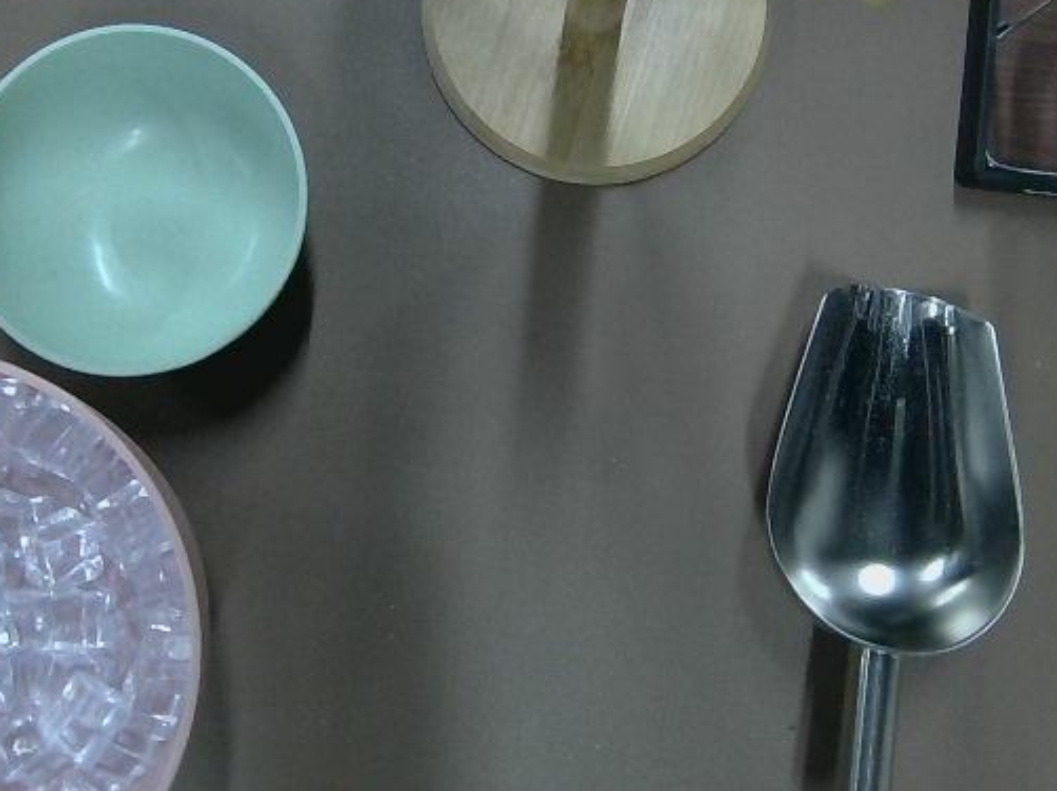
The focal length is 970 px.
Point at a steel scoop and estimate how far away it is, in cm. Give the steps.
Position in the image: (893, 487)
Edges: (775, 563), (1022, 563)
Size in the image = 1022 − 775 = 247 px
Real size ≈ 9.3 cm
Depth = focal length × real size / size in the image = 970 × 9.3 / 247 = 36.5 cm
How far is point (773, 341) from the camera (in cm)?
41.4
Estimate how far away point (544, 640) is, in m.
0.404
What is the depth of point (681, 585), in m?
0.406
